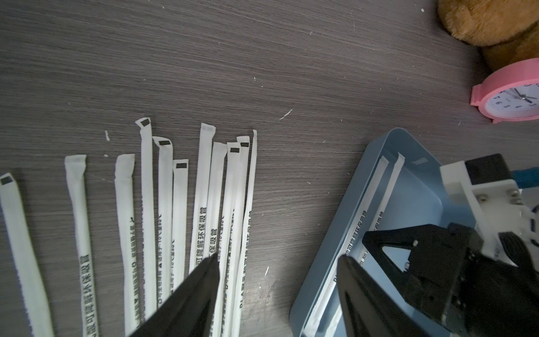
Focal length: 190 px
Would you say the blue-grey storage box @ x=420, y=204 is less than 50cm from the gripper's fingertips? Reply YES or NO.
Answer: YES
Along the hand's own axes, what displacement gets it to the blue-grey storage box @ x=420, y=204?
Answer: 21.9cm right, 8.9cm down and 16.2cm forward
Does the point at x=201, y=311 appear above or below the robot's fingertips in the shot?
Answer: below
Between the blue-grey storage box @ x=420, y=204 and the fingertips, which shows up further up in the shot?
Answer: the blue-grey storage box @ x=420, y=204
